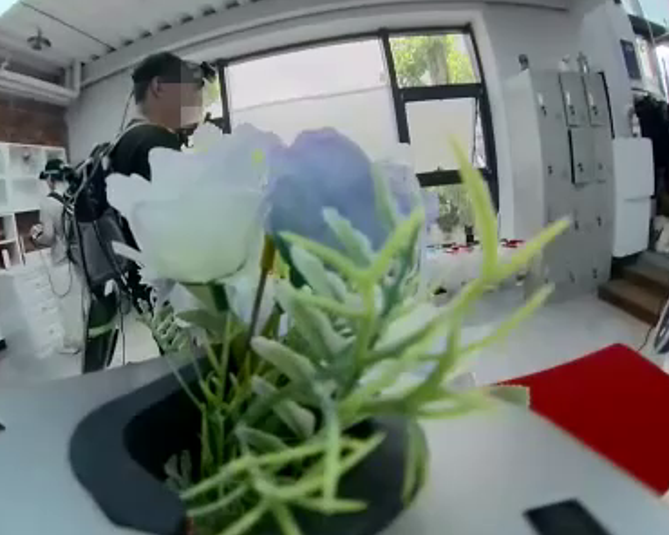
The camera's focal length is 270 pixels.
Query: Need depth of the spot at pixel [292, 109] from the camera.
A) 1.7 metres
B) 2.4 metres
C) 3.5 metres
D) 1.1 metres
Result: B)
Query: Can you tell how far the spot at pixel [452, 275] is from the camera?
A) 2.4 metres
B) 4.0 metres
C) 1.4 metres
Result: A)
Query: Can you tell me which is farther away, the spot at pixel [268, 29] or the spot at pixel [460, 67]?
A) the spot at pixel [460, 67]
B) the spot at pixel [268, 29]
Result: A)
Query: Need depth of the spot at pixel [246, 78] from the camera.
A) 4.9 metres
B) 2.3 metres
Result: B)
